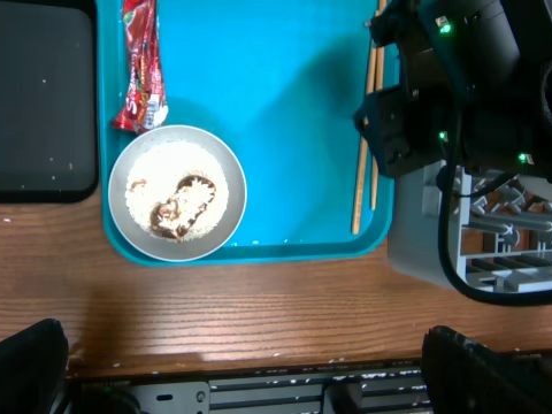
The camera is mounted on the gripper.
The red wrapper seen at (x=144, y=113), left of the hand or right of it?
Pretty sure it's left.
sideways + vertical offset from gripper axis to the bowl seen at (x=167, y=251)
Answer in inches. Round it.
Move 3 inches left and 4 inches down.
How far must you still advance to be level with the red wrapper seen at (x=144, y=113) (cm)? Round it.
Something like 25 centimeters.
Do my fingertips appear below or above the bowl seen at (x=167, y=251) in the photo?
In the photo, the fingertips are below the bowl seen at (x=167, y=251).
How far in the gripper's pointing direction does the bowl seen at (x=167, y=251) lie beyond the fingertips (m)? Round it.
Around 0.22 meters to go.
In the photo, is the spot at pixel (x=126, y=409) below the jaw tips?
Yes.
